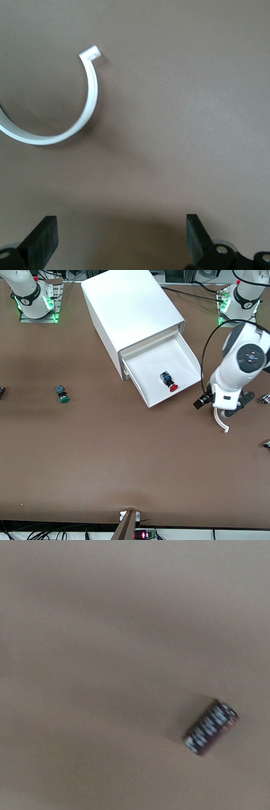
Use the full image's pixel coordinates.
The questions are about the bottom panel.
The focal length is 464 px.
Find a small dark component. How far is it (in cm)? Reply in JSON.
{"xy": [210, 728], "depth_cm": 51.0}
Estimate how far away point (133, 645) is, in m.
0.512
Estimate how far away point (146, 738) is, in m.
0.546
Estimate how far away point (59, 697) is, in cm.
53.7
